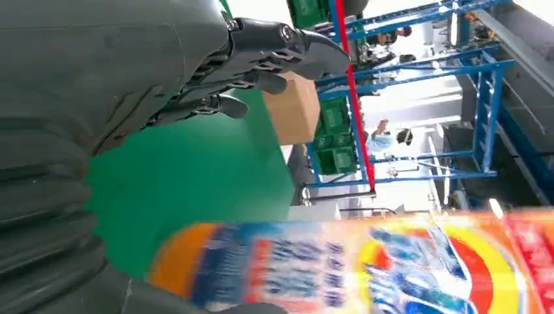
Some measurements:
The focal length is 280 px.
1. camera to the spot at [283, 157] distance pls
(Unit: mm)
803 mm
